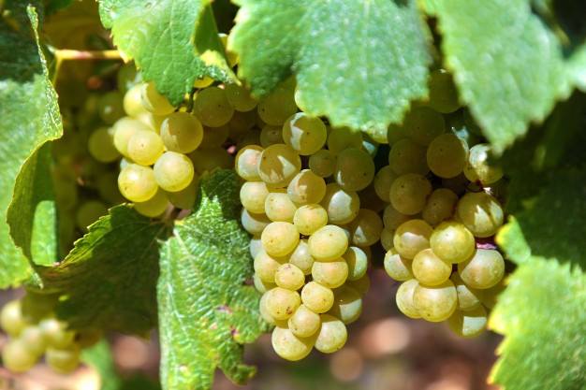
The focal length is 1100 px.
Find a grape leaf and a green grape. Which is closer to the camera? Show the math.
Grape leaf: at (110, 274), depth ≈ 40.4 cm
Green grape: at (452, 242), depth ≈ 32.7 cm
Comparison: 32.7 < 40.4
Closer: green grape
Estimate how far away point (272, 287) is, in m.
0.365
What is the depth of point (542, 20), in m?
0.296
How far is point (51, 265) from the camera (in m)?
0.389
